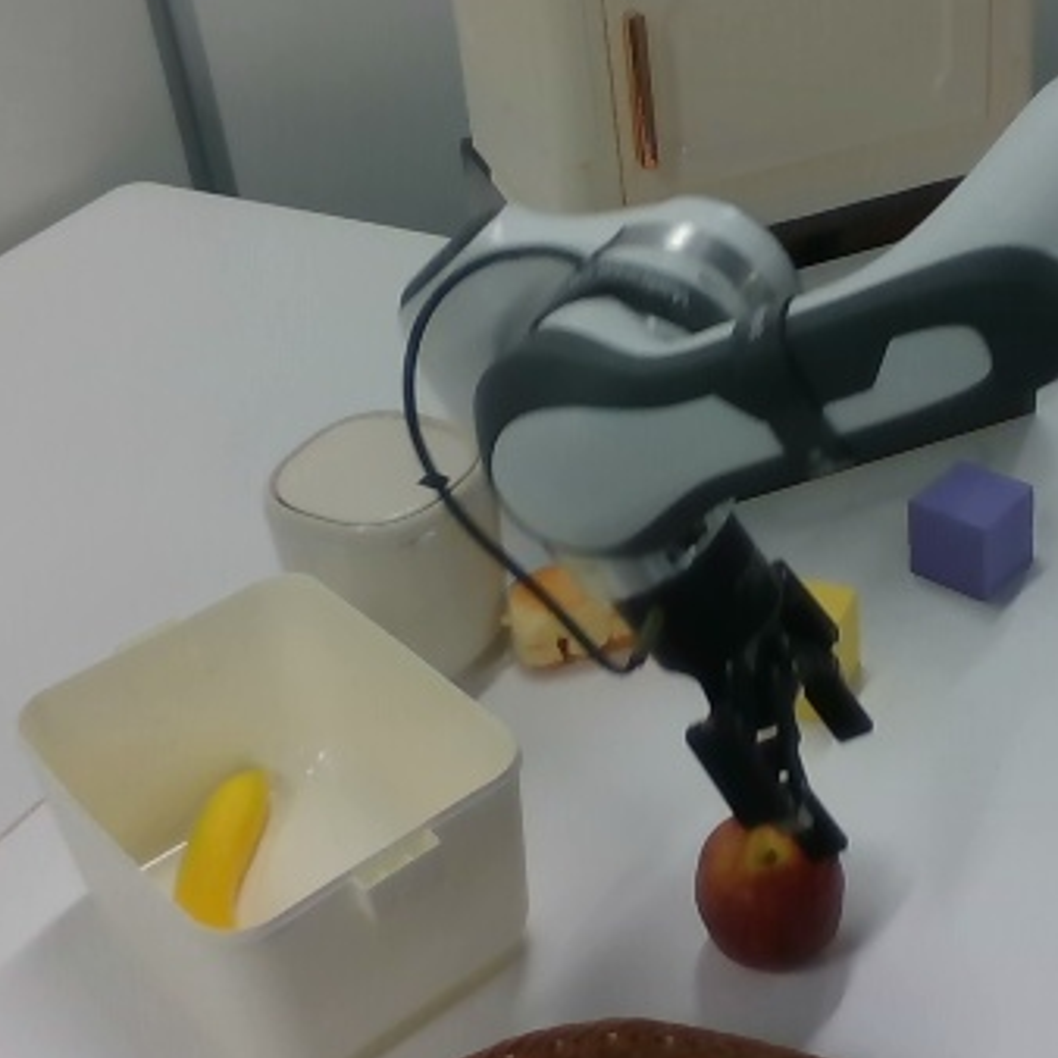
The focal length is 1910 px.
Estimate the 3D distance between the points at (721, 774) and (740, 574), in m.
0.094
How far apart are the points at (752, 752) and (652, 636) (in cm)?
7.2
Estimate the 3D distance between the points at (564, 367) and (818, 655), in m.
0.301
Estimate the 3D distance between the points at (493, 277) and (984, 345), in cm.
25.2
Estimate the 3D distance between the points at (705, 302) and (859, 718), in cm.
31.7
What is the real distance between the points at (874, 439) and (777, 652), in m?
0.272
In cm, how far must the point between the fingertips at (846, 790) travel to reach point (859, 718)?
4.5
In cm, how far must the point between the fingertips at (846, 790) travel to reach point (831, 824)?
5.3
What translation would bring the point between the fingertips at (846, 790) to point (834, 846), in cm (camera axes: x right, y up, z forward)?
-1.1, -1.8, -4.9
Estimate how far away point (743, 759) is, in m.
0.885
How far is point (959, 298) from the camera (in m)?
0.660
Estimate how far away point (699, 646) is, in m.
0.899
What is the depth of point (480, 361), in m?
0.839
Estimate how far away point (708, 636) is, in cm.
89.7
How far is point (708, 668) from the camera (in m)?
0.904
